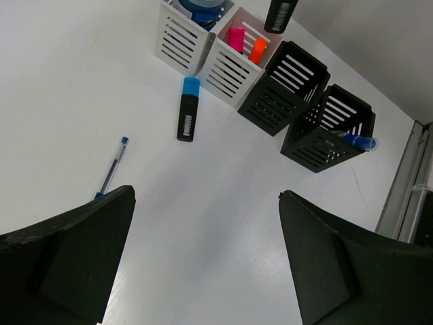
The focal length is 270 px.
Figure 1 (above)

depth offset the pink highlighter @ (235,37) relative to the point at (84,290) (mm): 304
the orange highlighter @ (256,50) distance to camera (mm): 366
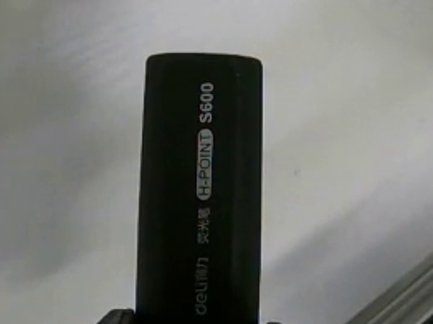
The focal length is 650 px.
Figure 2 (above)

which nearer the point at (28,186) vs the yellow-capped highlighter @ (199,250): yellow-capped highlighter @ (199,250)
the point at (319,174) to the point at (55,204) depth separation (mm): 98
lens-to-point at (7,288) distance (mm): 219
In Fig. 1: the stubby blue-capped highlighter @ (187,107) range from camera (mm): 403
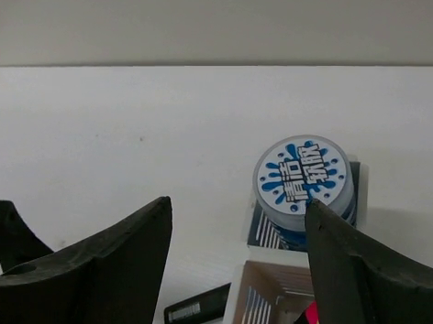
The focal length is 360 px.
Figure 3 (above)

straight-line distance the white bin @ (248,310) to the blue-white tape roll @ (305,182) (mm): 100
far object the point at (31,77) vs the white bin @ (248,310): point at (31,77)
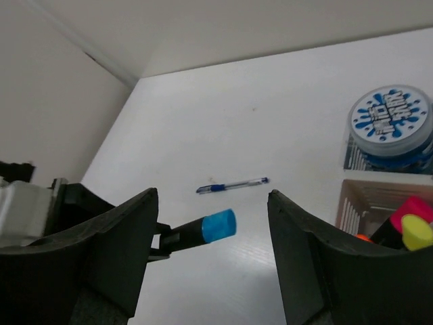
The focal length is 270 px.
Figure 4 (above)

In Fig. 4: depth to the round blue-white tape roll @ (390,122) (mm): 225
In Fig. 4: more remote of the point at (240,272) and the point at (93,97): point at (93,97)
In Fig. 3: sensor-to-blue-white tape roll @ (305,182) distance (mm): 224
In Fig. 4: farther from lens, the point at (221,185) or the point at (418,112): point at (221,185)
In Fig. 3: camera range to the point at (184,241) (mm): 395
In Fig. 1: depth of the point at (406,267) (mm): 50
